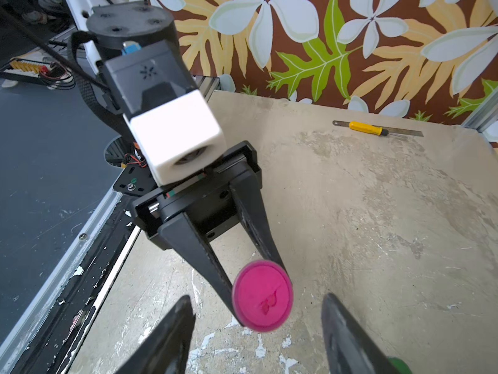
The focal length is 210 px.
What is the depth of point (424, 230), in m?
0.37
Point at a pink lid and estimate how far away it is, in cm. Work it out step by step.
Pixel: (262, 287)
Endpoints: (232, 295), (293, 295)
Size in pixels = 293 − 232 = 61 px
True size ≈ 3.2 cm
Depth = focal length × true size / size in pixels = 210 × 3.2 / 61 = 11.0 cm
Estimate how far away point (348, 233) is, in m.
0.36
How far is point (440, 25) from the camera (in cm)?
44.5
